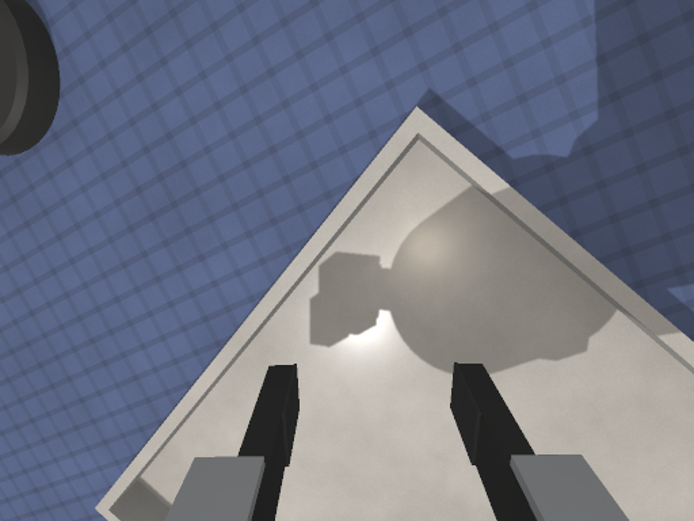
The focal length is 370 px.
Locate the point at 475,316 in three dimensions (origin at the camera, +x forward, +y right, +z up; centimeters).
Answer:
(18.0, 6.2, -2.7)

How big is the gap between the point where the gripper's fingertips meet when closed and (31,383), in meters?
0.241

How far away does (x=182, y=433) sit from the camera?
228 mm

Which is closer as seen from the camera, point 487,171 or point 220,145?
point 487,171

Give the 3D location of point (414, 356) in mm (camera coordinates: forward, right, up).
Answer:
(190, 34, -49)

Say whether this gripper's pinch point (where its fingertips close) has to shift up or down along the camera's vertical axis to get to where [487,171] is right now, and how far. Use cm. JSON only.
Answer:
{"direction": "up", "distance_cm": 8.9}

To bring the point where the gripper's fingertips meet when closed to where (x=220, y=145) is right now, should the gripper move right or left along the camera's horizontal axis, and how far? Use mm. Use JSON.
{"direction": "left", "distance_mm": 77}

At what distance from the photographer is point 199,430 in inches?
8.87

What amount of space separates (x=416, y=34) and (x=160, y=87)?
13.0cm

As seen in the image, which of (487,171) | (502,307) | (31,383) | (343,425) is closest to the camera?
(487,171)

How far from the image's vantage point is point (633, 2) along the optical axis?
0.146m

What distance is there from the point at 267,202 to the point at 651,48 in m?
0.177

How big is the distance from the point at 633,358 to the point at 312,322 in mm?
152

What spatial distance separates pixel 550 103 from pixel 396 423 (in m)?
0.171

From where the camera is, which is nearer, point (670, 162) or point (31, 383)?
point (670, 162)

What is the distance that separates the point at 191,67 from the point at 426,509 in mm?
265

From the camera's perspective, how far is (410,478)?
0.669ft

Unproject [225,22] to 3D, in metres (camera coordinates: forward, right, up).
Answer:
(0.178, -0.058, 0.114)

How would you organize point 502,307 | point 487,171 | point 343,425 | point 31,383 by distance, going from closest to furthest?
point 487,171 < point 502,307 < point 343,425 < point 31,383

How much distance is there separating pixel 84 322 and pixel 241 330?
12.3 cm

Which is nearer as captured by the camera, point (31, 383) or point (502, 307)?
point (502, 307)

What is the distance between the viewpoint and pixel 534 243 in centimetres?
16.8

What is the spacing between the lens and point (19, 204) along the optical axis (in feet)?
0.729

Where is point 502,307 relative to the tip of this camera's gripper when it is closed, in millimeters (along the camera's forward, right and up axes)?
(15, 61, 32)

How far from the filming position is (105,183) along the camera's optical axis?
20.8 centimetres

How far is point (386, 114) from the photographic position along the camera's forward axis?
172 millimetres

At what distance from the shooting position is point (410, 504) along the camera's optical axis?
0.207 m
